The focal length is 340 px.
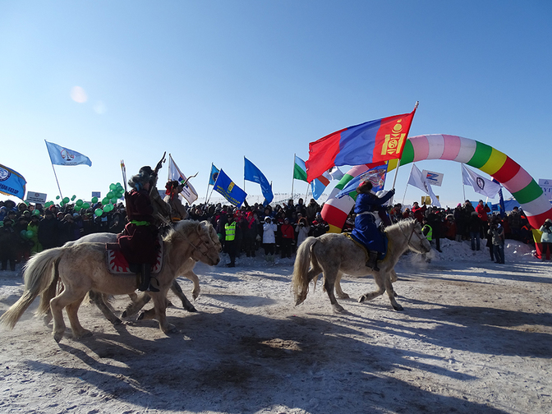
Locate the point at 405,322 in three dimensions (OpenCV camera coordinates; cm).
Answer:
(252, 224, 654)

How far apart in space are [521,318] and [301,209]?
11303mm

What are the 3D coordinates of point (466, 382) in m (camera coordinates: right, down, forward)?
(2.29, 2.10, 4.03)

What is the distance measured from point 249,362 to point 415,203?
46.8ft

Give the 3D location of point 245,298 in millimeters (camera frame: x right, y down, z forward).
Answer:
(-776, 2308, 8475)

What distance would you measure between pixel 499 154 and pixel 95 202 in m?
21.2

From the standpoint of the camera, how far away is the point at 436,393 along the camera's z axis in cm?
376

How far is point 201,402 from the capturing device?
355 cm

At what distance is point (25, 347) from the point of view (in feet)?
16.6

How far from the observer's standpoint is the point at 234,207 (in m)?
18.6

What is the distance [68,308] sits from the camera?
5.44m

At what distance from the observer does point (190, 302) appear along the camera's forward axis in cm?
742

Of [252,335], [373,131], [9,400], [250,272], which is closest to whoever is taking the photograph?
[9,400]

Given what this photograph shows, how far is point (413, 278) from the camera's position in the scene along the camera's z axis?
1119cm

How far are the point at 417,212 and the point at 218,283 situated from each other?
396 inches

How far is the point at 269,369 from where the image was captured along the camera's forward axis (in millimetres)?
4408

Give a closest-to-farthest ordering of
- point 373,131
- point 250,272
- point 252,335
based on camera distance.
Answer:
point 252,335 → point 373,131 → point 250,272

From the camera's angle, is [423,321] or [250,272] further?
[250,272]

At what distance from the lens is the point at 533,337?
5.67m

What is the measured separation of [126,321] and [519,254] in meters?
17.7

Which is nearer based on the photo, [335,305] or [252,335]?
[252,335]

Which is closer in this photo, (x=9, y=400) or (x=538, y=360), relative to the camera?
(x=9, y=400)

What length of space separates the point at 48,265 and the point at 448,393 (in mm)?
5828
